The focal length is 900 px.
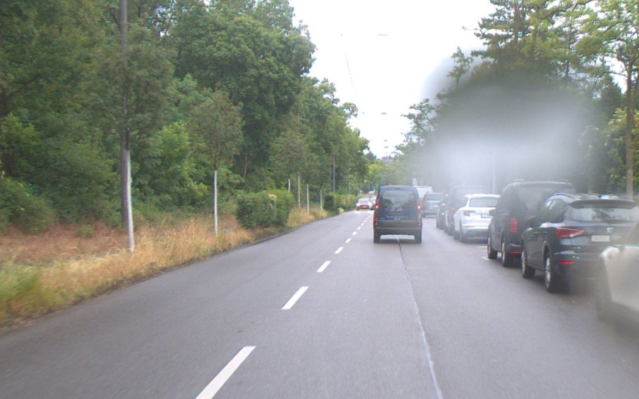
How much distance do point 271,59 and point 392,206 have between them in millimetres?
39899

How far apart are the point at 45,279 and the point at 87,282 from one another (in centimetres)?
161

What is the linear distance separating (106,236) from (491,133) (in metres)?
37.9

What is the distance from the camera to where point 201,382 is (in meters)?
7.48

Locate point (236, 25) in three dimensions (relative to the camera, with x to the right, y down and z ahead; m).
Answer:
(-5.85, -11.83, 64.67)

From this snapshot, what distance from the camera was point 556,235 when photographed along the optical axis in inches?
557

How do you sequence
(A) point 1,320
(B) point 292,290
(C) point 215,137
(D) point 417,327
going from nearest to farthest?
(D) point 417,327 → (A) point 1,320 → (B) point 292,290 → (C) point 215,137

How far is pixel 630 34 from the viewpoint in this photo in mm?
19124

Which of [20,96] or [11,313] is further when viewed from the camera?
[20,96]

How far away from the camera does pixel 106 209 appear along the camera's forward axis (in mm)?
36659

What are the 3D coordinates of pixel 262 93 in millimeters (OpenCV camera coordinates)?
(-4114, -7412, 66540)

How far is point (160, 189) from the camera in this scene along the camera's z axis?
46040 millimetres

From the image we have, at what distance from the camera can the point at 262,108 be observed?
6616 cm

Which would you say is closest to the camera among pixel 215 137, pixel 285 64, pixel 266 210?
pixel 215 137

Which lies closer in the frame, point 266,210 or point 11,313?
point 11,313

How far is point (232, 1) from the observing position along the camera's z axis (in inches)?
2875

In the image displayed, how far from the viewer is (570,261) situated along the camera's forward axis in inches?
534

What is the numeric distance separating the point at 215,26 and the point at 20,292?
55.0 meters

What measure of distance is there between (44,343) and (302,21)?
68.0 metres

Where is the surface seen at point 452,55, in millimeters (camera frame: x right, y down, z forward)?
(10922, -11315, 72944)

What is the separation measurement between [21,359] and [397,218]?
2025cm

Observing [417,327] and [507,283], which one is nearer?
[417,327]

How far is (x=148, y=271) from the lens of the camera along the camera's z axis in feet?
60.0
